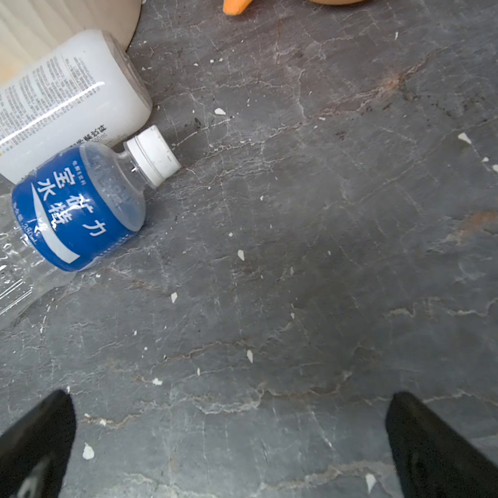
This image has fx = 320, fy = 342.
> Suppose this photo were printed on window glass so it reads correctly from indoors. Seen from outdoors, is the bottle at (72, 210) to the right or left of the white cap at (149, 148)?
right
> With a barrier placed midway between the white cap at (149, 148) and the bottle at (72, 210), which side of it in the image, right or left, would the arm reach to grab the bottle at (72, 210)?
left
